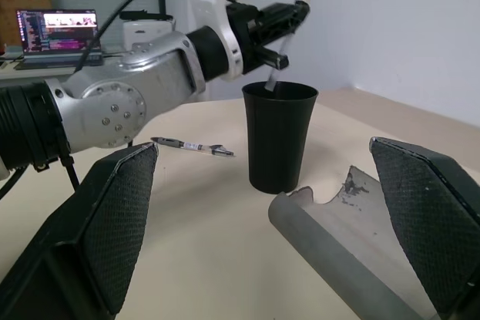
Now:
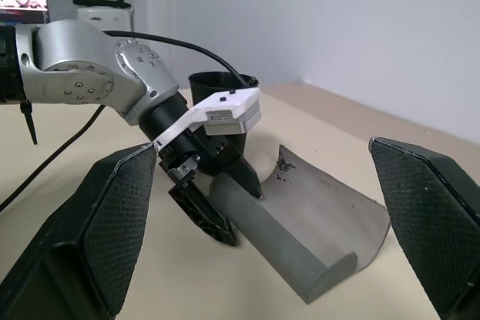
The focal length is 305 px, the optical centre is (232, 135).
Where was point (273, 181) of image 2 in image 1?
[338, 205]
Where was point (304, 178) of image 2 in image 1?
[374, 202]
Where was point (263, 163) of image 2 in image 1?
[326, 185]
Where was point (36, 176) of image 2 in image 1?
hidden
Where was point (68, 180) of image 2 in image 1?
hidden
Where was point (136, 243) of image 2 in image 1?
on the gripper
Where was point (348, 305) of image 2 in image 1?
out of view
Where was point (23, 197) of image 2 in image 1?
hidden
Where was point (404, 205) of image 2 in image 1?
on the gripper
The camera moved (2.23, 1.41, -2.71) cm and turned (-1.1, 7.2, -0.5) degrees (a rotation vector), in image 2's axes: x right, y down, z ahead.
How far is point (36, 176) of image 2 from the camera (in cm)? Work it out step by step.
Match in image 1: hidden, so can't triangulate
Depth ≈ 33.3 cm
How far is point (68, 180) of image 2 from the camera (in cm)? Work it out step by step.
Match in image 1: hidden, so can't triangulate
Depth ≈ 33.4 cm
